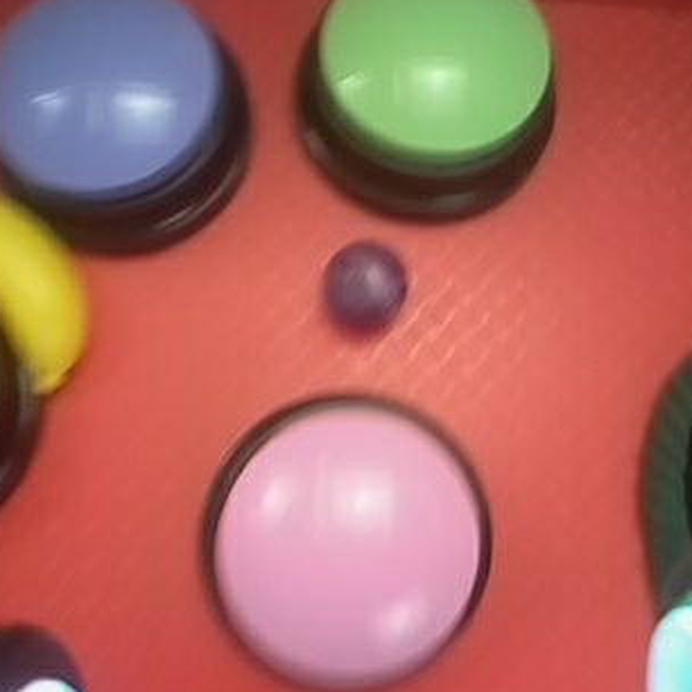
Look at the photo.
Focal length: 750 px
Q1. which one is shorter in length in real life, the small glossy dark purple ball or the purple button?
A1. small glossy dark purple ball

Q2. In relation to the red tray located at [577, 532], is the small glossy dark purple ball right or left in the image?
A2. left

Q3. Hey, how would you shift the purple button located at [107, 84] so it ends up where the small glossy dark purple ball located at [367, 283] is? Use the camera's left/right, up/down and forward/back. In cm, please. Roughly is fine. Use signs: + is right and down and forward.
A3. [8, 6, 1]

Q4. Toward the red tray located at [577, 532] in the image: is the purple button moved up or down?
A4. down

